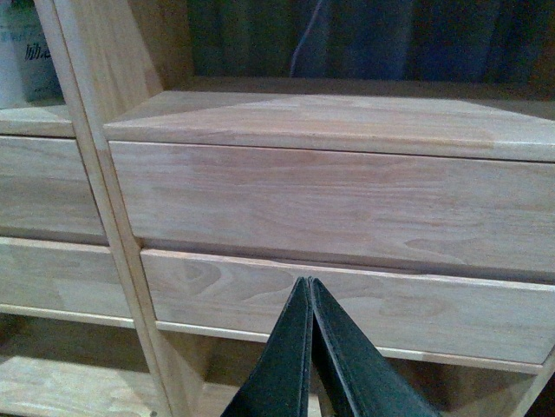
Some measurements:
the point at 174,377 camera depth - 639 mm.
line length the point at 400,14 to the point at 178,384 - 789 mm.
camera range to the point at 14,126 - 391 mm.
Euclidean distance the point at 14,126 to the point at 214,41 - 400 mm.
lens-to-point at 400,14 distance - 598 mm.
